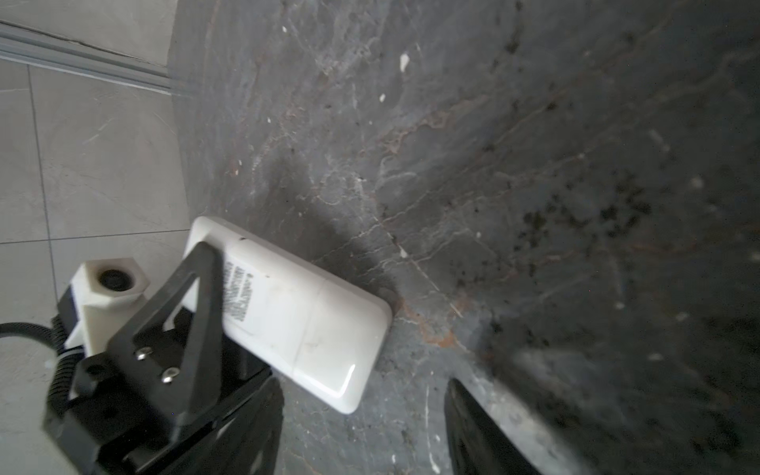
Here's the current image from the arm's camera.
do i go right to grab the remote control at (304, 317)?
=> no
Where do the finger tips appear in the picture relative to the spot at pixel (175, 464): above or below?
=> The finger tips appear above the spot at pixel (175, 464) in the picture.
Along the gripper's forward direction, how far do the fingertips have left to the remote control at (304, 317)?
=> Ignoring sideways offset, the remote control at (304, 317) is ahead of the fingertips along the gripper's pointing direction by 1.5 inches.
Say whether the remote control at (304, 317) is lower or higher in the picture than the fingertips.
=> The remote control at (304, 317) is higher in the picture.
